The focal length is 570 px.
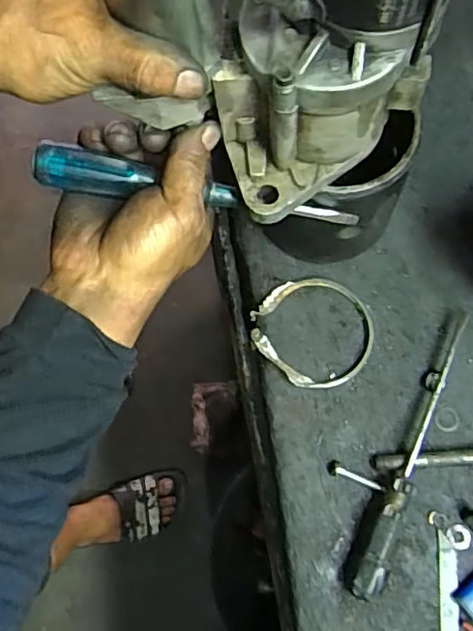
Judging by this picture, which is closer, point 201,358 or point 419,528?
point 419,528

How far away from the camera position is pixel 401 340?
1.437ft

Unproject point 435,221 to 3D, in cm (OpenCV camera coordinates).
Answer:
(16.4, -7.7, 46.4)

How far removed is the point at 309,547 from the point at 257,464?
0.251 ft

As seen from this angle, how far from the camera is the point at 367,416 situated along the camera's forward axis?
424 mm

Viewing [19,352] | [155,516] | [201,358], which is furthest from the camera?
[201,358]

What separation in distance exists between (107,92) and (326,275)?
22.1 cm

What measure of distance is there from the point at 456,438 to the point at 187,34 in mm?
318

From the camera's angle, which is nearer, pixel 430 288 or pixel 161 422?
pixel 430 288

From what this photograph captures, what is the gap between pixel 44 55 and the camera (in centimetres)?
28.2

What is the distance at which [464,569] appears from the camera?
0.38 m

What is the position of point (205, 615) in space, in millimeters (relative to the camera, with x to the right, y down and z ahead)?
(-55, 549, 1047)

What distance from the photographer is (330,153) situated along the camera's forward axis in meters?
0.34

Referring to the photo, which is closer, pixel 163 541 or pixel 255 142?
pixel 255 142

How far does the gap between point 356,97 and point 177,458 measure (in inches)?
37.99

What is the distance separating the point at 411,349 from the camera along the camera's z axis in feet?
1.43

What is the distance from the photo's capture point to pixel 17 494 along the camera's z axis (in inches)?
11.95

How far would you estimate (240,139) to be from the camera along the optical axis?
1.154 ft

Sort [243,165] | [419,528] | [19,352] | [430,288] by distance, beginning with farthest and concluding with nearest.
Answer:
1. [430,288]
2. [419,528]
3. [243,165]
4. [19,352]

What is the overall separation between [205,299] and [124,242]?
89.9 cm

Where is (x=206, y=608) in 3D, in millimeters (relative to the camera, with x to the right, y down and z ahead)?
(-54, 539, 1051)

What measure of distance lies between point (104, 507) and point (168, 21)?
3.165 feet

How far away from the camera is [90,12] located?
0.900ft
